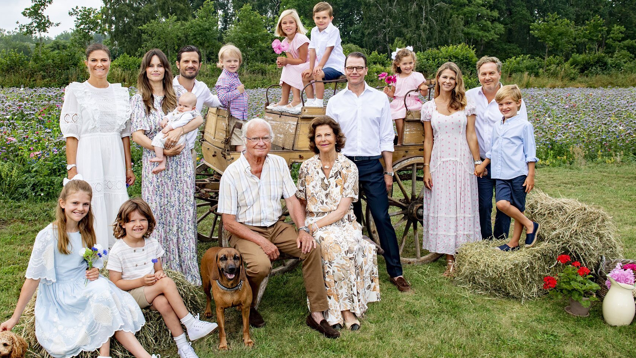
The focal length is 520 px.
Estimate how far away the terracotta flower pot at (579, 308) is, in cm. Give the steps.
Endpoints: (567, 306), (588, 315)
Actual size ≈ 17.4 cm
Apparent size = √((588 - 567)² + (315 - 306)²) = 23 px
Depth = focal length · actual size / apparent size = 520 · 17.4 / 23 = 393.4 cm
